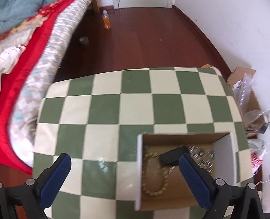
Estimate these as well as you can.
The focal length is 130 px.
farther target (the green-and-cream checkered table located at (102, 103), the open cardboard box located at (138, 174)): green-and-cream checkered table
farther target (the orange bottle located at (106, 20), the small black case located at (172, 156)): orange bottle
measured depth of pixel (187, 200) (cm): 17.8
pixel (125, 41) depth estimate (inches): 43.9
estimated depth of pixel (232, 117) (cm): 28.5
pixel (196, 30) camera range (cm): 123.4
